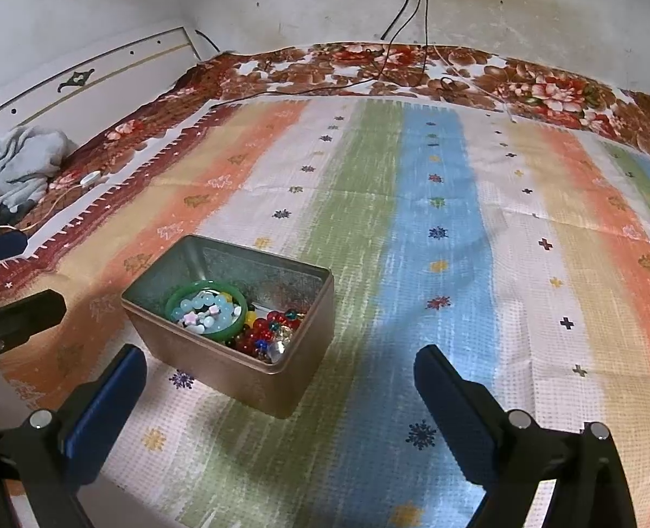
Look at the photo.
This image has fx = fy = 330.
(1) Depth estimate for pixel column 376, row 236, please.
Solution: about 37.2 cm
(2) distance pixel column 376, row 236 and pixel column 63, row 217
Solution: about 51.0 cm
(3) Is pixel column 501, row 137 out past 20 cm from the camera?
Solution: yes
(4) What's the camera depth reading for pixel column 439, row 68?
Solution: about 85.3 cm
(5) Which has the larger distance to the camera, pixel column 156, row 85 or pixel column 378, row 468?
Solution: pixel column 156, row 85
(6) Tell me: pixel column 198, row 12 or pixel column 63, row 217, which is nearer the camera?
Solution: pixel column 63, row 217
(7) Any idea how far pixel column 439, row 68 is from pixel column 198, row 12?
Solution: about 99.7 cm
